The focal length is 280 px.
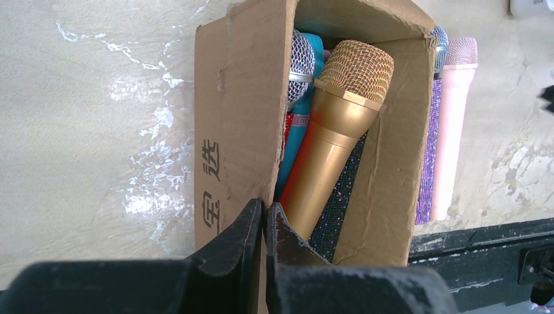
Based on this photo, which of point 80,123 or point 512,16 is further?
point 512,16

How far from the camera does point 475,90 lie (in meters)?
0.388

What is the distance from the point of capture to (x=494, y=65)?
0.390 meters

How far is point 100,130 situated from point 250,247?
236 millimetres

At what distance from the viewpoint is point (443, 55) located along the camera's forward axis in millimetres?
305

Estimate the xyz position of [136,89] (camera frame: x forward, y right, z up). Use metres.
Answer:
(0.258, -0.132, 0.063)

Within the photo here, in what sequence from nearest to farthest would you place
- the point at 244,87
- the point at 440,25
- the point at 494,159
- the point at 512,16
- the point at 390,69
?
the point at 244,87 → the point at 390,69 → the point at 440,25 → the point at 512,16 → the point at 494,159

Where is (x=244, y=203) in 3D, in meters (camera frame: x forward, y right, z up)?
(0.163, -0.021, -0.026)

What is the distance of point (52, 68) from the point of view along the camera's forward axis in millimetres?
234

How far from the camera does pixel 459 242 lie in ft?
1.471

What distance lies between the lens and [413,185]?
23.3 cm

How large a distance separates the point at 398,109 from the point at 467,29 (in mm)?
230

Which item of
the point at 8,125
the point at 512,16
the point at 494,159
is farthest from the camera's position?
the point at 494,159

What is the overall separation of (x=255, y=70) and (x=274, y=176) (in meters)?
0.055

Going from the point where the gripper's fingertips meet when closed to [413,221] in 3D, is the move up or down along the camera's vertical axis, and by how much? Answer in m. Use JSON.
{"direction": "down", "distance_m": 0.029}

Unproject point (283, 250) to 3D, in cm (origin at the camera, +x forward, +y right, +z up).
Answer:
(8.0, 0.1, -2.6)

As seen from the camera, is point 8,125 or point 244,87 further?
point 8,125

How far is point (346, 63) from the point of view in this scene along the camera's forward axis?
0.182 m

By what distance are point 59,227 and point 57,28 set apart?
0.176m

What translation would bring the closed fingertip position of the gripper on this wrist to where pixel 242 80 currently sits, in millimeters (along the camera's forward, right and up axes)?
(9, -14, 68)

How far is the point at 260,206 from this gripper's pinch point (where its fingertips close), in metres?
0.019

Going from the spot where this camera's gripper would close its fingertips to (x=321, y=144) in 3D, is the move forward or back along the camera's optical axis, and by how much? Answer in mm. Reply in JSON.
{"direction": "forward", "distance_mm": 43}

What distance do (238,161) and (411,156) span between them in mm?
147

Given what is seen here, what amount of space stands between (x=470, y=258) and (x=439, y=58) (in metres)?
0.344

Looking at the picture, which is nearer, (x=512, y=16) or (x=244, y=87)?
(x=244, y=87)

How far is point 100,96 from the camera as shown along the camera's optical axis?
9.82 inches

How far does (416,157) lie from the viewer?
0.228m
